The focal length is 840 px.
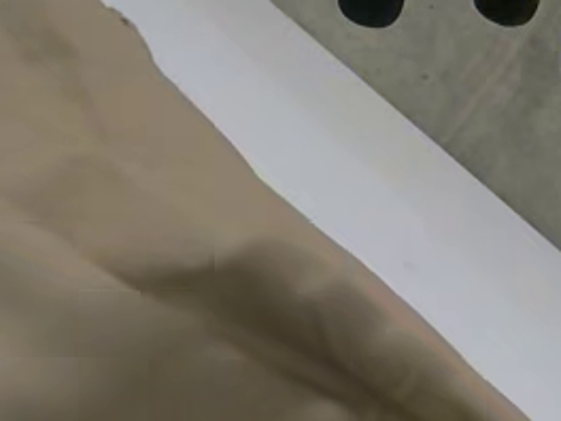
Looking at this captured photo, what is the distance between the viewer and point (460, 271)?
53.2 centimetres

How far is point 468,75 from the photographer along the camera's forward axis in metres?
0.731

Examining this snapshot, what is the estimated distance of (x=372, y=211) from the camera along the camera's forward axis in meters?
0.541

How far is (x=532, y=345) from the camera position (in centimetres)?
49.4

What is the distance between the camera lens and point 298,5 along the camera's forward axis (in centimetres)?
82.2

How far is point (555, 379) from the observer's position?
0.470m

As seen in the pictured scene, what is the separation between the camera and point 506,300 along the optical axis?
53.0cm

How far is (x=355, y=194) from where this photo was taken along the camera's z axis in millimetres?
552

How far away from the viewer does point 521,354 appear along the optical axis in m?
0.473
